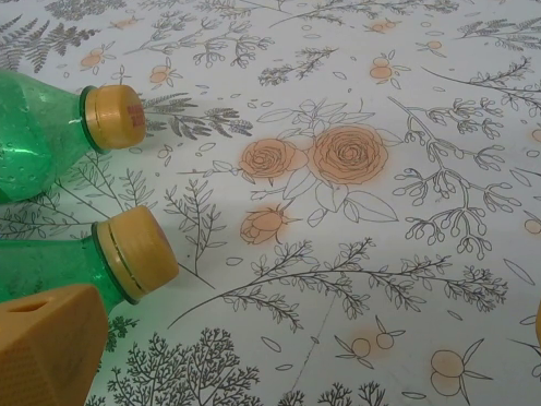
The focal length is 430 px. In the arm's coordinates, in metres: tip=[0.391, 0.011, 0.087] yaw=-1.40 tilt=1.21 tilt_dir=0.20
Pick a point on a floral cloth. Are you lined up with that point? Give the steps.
Floral cloth: at (459, 52)
Where the gripper would land if lowered straight down: (339, 392)
Error right in the picture: about 0.080 m
Error up in the picture: about 0.182 m
Picture right, in the arm's axes = (cos(yaw), sin(yaw)) = (cos(-1.40), sin(-1.40)) = (0.170, -0.985)
Picture up, in the arm's axes = (-sin(yaw), cos(yaw)) = (0.985, 0.170)
Move = error right * picture right + error up * picture up = 0.080 * (0.170, -0.985) + 0.182 * (0.985, 0.170) = (0.193, -0.048) m
New position = tip + move = (0.391, 0.011) + (0.193, -0.048) = (0.584, -0.037) m
Distance to move = sqrt(0.193^2 + (-0.048)^2) = 0.199 m
Lined up (within 0.02 m)? 0.199 >= 0.02, so no
